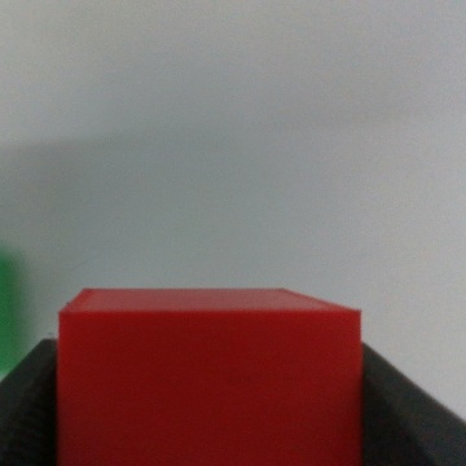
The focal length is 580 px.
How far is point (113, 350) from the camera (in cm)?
9.7
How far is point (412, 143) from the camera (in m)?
0.266
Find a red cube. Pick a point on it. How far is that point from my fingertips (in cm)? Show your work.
Where the fingertips would meet: pixel (193, 393), depth ~ 11.9 cm
Red cube: pixel (210, 374), depth ~ 9.7 cm
Ahead = object depth - fingertip depth = 9.7 - 11.9 = -2.2 cm
Right of the fingertips ~ 0.1 cm
Down from the fingertips ~ -0.9 cm
Total distance = sqrt(ahead**2 + right**2 + down**2) = sqrt((-2.2)**2 + 0.1**2 + (-0.9)**2) = 2.4 cm
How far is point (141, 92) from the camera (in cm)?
26.5
